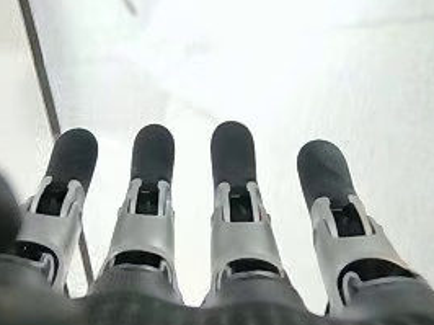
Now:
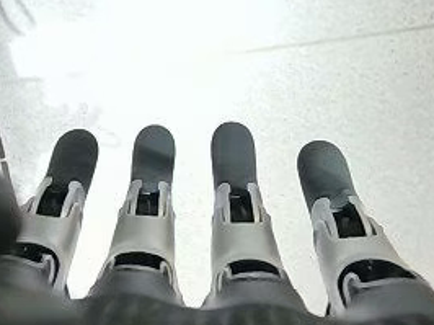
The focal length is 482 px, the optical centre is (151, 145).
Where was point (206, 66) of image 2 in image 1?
[257, 51]
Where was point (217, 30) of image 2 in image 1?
[269, 14]
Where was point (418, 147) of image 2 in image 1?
out of view
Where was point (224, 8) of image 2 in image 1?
out of view
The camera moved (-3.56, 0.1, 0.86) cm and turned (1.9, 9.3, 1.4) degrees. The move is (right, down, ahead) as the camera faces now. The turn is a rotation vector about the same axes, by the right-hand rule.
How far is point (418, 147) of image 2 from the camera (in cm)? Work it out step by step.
In image 1: out of view, so can't triangulate
Estimated depth ≈ 59.6 cm
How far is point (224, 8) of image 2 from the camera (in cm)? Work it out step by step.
In image 1: out of view, so can't triangulate
Estimated depth ≈ 52.4 cm
